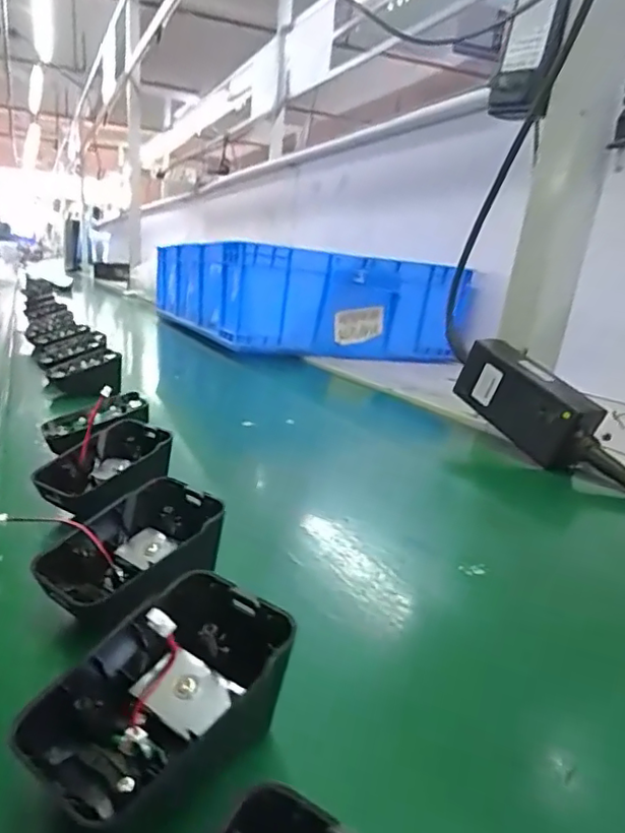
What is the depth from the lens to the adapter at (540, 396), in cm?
44.9
